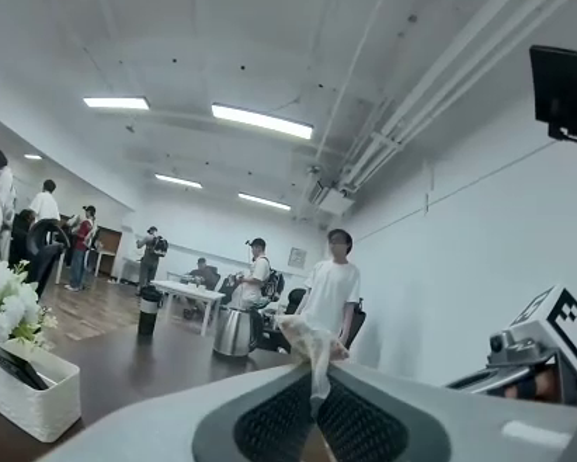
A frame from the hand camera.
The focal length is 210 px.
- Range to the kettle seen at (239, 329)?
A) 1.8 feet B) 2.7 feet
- B
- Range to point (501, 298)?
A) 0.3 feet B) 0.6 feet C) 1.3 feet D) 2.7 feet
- D
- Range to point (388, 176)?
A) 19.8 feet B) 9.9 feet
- B
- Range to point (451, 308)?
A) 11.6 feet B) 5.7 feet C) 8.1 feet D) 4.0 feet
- D
